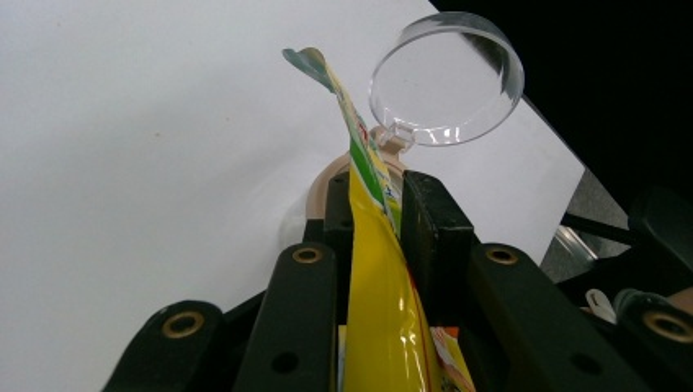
Which of pixel x=270, y=255 and the yellow snack bag at x=376, y=270 is at the greater distance from the camera? Reply in plain English.
The more distant is pixel x=270, y=255.
Is it the case that pixel x=178, y=309 is closer to the camera than pixel x=211, y=222? (yes/no)
yes
How far back from the lens is pixel x=196, y=43 in inches? Reply in plain English.
11.8 in.
Which object, pixel x=481, y=200 or pixel x=538, y=146, has more distance to the camera? Reply in plain English.
That's pixel x=538, y=146.
